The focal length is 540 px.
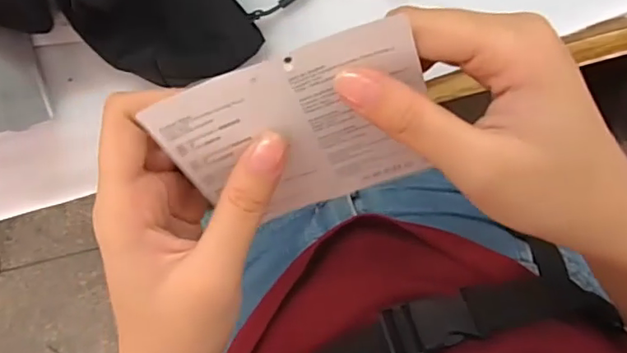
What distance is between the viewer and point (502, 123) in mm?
187

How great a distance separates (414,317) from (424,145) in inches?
6.11

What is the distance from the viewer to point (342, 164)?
23.4 cm

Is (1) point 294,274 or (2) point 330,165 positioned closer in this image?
(2) point 330,165

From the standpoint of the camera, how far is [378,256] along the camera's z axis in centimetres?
34.7

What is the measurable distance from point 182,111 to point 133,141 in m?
0.023

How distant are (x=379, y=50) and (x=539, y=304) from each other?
0.215 m

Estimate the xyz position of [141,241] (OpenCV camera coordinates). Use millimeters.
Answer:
(-64, 23, 203)

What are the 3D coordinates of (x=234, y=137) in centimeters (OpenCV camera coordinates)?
(-3.1, -1.6, 21.0)

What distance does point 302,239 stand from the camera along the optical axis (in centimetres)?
39.1

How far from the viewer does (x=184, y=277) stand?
0.665 ft

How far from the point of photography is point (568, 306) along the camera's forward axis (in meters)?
0.330

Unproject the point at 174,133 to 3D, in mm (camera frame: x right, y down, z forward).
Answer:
(-52, -17, 199)

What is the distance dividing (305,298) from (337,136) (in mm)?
161

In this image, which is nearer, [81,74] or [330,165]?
[330,165]

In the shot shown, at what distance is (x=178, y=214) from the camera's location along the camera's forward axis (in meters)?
0.233

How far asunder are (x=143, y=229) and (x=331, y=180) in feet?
0.271

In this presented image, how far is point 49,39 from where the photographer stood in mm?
381

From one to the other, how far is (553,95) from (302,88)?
85mm

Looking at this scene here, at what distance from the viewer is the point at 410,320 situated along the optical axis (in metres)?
0.311
